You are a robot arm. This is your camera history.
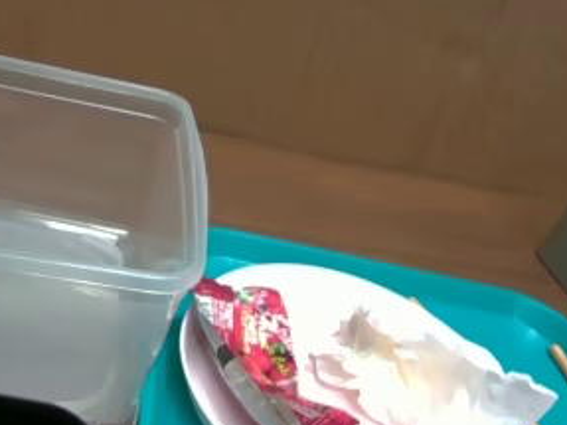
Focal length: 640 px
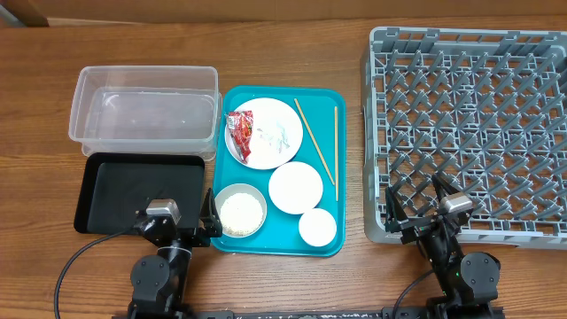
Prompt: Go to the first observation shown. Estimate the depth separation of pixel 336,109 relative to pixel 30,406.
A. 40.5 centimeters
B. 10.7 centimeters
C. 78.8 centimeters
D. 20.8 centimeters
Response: A. 40.5 centimeters

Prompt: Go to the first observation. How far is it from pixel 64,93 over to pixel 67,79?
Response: 0.8 centimeters

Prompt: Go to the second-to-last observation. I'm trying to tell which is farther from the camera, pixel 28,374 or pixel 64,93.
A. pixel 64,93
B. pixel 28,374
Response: A. pixel 64,93

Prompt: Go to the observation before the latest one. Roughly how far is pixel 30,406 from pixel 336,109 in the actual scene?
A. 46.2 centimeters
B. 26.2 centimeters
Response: A. 46.2 centimeters

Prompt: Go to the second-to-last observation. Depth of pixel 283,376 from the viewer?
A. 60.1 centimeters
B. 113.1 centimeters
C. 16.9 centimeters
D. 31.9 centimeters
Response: D. 31.9 centimeters

